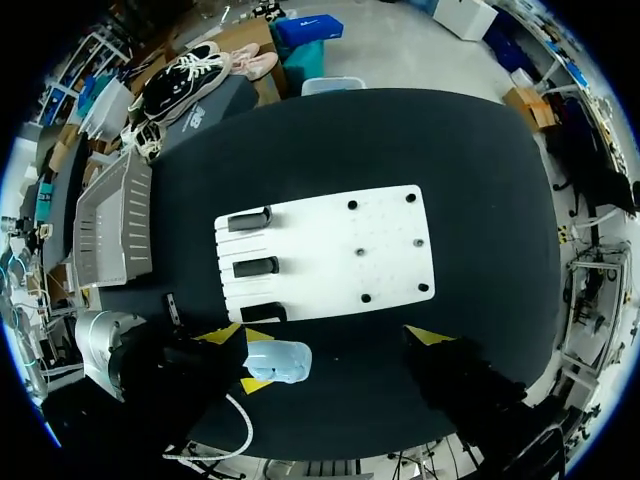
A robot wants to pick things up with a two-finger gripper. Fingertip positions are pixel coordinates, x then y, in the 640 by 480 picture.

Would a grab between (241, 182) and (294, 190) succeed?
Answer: No

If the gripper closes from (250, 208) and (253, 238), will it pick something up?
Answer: Yes

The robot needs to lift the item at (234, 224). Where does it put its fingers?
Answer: [[253, 207], [257, 237]]

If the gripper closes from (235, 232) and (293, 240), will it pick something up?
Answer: No

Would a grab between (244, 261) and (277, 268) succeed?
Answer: No

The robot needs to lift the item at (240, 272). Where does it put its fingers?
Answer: [[258, 250], [263, 281]]

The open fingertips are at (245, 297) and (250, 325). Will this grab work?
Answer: Yes

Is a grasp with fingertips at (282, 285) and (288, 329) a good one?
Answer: Yes

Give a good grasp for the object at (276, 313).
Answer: [[263, 295], [270, 323]]

